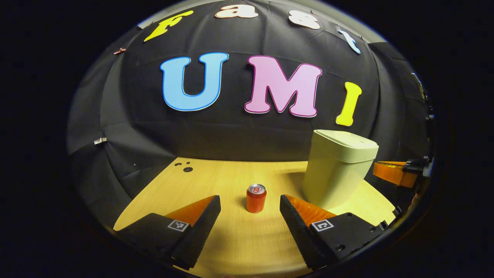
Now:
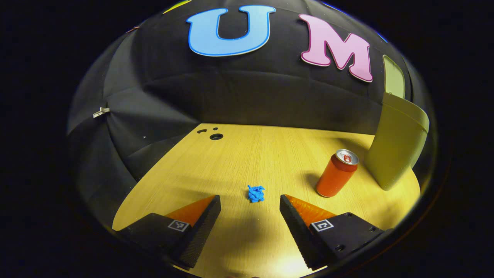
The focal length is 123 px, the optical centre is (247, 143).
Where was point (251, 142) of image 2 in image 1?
[210, 174]
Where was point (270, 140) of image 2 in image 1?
[224, 173]
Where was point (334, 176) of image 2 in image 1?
[253, 201]
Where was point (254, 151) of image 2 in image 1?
[211, 181]
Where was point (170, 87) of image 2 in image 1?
[153, 129]
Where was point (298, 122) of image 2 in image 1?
[249, 157]
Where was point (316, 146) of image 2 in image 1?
[262, 177]
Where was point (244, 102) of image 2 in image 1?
[206, 143]
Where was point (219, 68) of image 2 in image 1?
[186, 119]
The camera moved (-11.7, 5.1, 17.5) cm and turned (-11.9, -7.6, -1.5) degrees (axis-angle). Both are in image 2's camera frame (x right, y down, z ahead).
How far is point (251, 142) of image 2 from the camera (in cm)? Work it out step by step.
Match in image 1: (210, 174)
Lens distortion: too large to triangulate
Depth ≈ 42.6 cm
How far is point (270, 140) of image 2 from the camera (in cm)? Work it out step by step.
Match in image 1: (224, 173)
Lens distortion: too large to triangulate
Depth ≈ 43.6 cm
